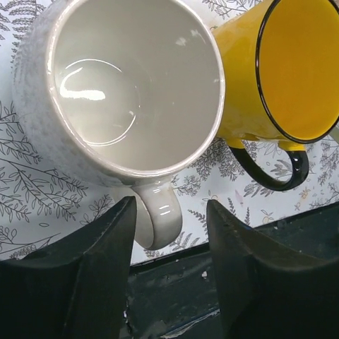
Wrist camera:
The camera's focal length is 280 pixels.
- Need the farther of the spot at (35, 59) and the white speckled mug at (129, 84) from the camera.
- The white speckled mug at (129, 84)
- Guess how far the yellow mug at (299, 63) is from the lens. I need it in centimetres.
- 20.0 centimetres
- What is the distance between the camera and the spot at (281, 134)? I need it in centimetres.
- 15.5 centimetres
